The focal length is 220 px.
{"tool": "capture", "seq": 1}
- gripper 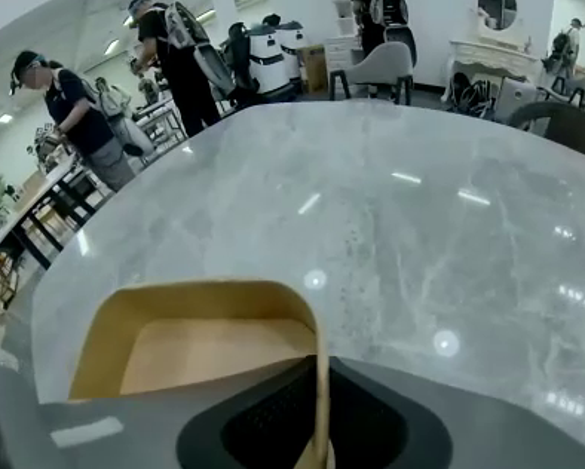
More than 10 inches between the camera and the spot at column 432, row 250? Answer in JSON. {"answer": false}
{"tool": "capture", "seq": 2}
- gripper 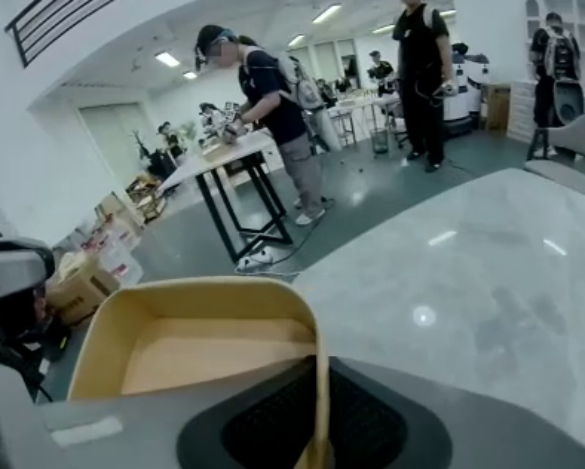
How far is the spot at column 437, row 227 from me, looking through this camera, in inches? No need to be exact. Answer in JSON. {"answer_in": 13}
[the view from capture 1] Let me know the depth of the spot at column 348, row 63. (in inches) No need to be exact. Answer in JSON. {"answer_in": 95}
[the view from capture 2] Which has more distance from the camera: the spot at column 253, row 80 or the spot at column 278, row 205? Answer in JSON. {"answer": "spot at column 278, row 205"}
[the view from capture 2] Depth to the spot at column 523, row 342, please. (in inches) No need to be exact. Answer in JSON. {"answer_in": 6}
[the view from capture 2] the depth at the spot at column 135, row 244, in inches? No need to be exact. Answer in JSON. {"answer_in": 108}
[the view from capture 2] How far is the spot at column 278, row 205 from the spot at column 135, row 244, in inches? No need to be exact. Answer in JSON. {"answer_in": 86}
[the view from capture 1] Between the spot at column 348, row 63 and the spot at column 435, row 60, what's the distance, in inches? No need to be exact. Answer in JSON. {"answer_in": 42}
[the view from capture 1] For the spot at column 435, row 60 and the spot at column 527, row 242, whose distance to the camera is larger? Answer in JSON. {"answer": "spot at column 435, row 60"}
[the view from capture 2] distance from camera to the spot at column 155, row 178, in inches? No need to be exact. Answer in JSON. {"answer_in": 191}
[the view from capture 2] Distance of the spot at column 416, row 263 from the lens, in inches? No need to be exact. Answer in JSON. {"answer_in": 11}
